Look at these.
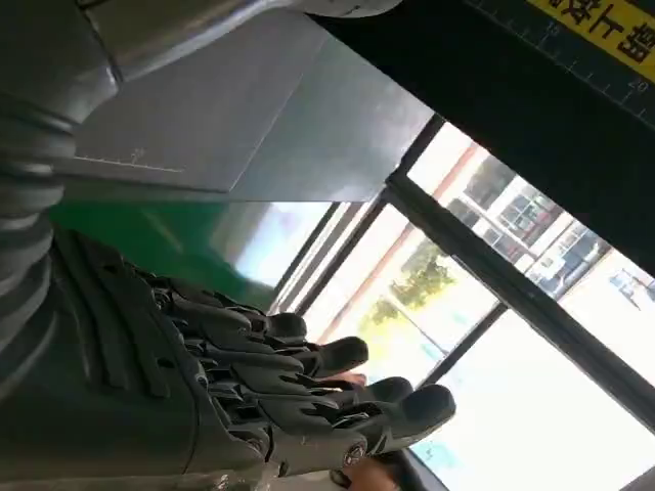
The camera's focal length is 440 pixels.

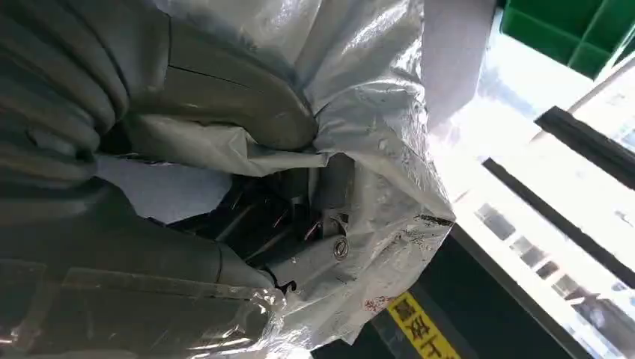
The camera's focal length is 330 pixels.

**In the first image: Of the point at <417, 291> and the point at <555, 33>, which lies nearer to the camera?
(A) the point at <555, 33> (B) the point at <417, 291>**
A

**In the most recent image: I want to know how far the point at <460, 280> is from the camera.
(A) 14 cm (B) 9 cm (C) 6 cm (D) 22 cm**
D

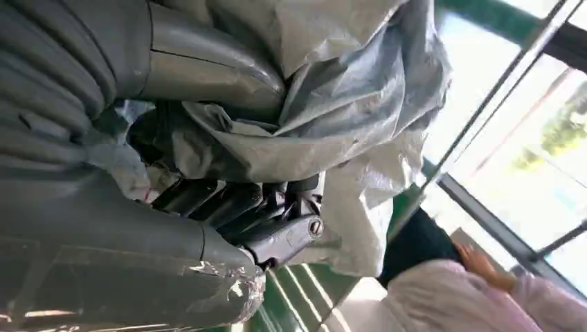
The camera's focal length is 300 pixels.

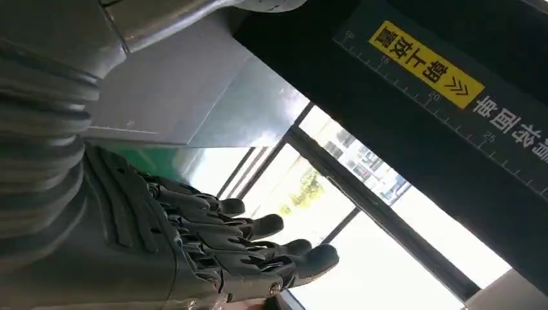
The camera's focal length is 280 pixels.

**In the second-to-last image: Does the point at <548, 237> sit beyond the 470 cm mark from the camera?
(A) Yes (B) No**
B

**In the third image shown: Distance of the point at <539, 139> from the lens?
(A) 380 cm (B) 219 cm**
B

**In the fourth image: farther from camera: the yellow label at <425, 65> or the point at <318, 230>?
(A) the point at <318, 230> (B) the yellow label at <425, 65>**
A

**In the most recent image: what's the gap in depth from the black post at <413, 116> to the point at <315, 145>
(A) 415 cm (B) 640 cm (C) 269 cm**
C

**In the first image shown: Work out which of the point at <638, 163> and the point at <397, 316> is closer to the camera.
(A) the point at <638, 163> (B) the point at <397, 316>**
A

